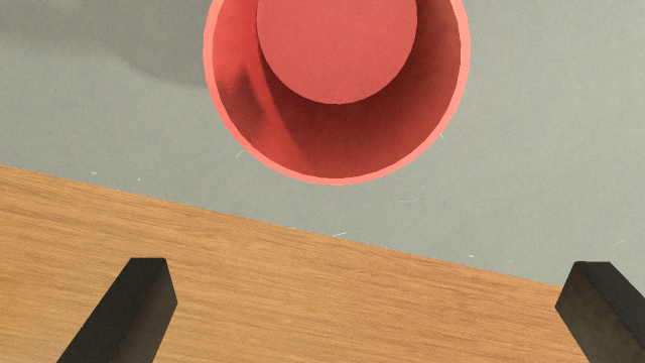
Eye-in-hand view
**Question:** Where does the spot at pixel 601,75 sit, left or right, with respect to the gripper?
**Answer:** Relative to the end effector, the spot at pixel 601,75 falls on the right.

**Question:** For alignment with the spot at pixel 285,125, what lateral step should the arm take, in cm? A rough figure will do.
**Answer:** The TCP must translate sideways to align with the spot at pixel 285,125, by 3 centimeters left.

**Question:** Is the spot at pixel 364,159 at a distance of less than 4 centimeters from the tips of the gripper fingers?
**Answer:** No

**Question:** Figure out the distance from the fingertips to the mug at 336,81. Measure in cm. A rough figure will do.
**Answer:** The gap from the gripper tips to the mug at 336,81 is around 15 centimeters.

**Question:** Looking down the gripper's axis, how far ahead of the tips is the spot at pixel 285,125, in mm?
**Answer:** Looking down the gripper's axis, the fingertips are behind the spot at pixel 285,125 by 98 millimeters.

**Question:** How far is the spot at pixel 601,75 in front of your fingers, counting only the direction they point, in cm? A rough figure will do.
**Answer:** The approach-axis offset between the TCP and the spot at pixel 601,75 is 15 centimeters.

